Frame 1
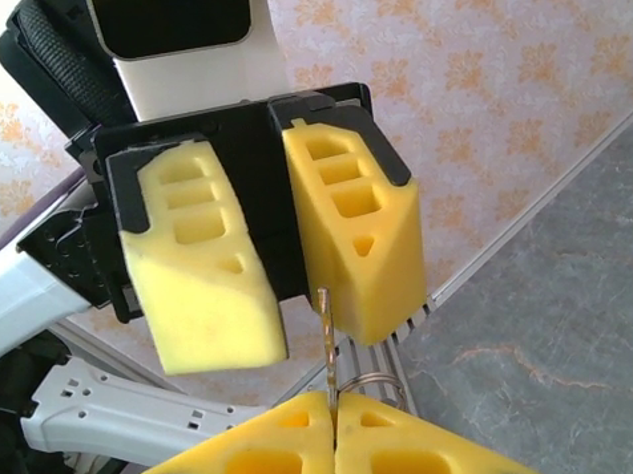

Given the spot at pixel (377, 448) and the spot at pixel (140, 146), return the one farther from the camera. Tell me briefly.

The spot at pixel (140, 146), by depth.

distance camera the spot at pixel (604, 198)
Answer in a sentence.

The camera is 20.8 in from the spot at pixel (604, 198).

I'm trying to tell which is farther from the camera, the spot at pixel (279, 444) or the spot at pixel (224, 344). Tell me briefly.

the spot at pixel (224, 344)

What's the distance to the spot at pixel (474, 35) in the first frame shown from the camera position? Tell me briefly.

Close to 24.4 in.

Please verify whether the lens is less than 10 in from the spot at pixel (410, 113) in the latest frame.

no

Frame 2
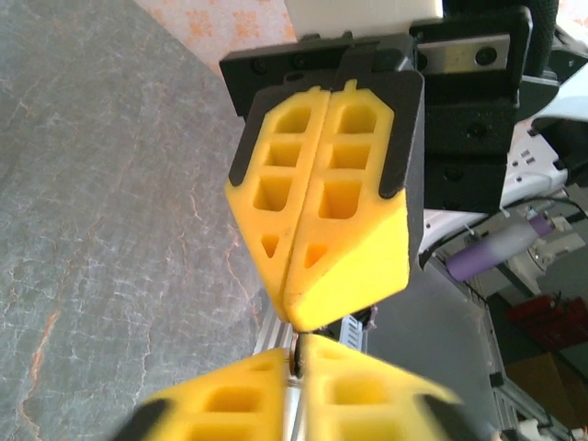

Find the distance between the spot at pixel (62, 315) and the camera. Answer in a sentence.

It's about 12.1 in away.

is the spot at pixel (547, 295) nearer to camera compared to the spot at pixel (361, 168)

no

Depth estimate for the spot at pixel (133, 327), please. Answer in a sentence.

I'd estimate 13.4 in.

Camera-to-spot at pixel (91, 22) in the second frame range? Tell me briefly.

Roughly 21.0 in from the viewpoint.

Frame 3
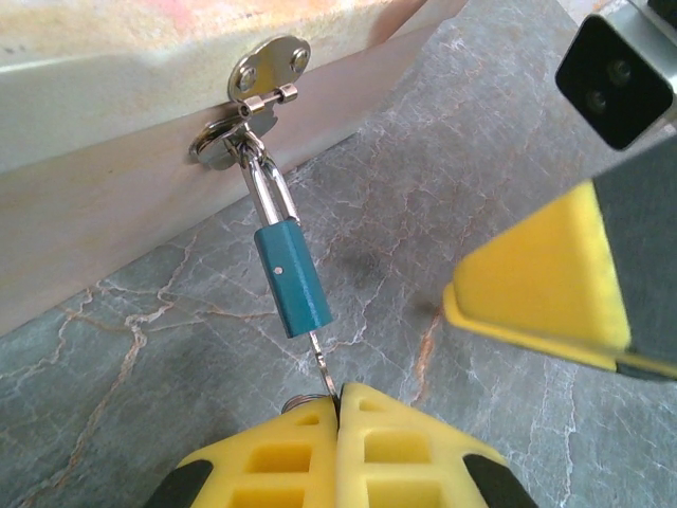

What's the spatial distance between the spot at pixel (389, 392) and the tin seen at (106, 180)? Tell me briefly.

Roughly 4.6 in in a straight line.

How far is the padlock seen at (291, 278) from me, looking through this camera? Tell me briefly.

3.4 in from the camera.

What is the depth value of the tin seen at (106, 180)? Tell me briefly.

Approximately 3.0 in.

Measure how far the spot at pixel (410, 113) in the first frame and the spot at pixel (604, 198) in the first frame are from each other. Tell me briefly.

Looks like 9.8 in.

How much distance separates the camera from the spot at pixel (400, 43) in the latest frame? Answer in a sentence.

The camera is 5.3 in from the spot at pixel (400, 43) in the latest frame.

